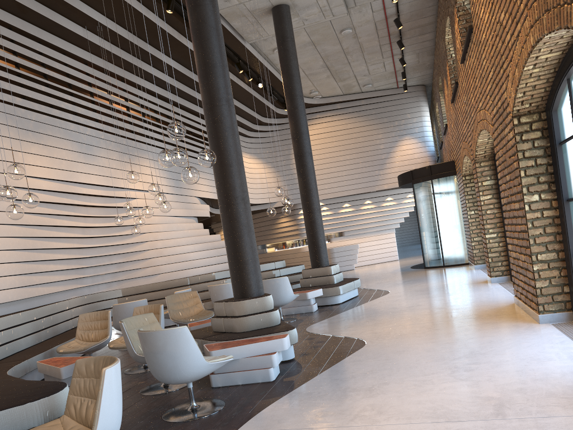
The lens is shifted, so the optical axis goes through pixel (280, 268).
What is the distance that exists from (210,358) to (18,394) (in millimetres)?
1558

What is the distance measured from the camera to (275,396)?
420 centimetres

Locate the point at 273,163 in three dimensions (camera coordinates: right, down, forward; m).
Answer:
(-0.25, -3.81, 17.89)

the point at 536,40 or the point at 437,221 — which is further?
the point at 437,221

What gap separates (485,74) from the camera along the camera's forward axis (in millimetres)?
6490

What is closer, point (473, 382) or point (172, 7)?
point (473, 382)

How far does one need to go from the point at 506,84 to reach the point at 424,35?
8.96 meters

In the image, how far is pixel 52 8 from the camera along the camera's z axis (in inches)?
311

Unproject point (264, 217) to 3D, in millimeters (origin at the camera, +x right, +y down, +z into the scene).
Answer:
(-649, -2016, 19558)

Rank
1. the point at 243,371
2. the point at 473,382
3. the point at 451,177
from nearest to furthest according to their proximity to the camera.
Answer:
the point at 473,382 < the point at 243,371 < the point at 451,177

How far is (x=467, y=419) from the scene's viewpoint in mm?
3079

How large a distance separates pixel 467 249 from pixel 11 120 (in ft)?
35.3

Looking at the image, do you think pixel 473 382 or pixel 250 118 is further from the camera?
pixel 250 118

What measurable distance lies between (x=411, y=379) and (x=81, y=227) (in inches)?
280

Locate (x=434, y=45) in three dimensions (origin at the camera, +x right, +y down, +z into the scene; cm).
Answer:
(431, -625, 1384)

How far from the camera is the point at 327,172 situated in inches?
701

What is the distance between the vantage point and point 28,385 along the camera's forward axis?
3.52 m

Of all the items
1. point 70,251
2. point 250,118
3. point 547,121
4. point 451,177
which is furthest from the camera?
point 250,118

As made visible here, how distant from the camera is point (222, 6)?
9.53 meters

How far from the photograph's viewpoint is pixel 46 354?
657cm

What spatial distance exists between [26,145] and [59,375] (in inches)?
159

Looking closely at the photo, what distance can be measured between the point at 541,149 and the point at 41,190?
696 centimetres

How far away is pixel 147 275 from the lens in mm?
10437
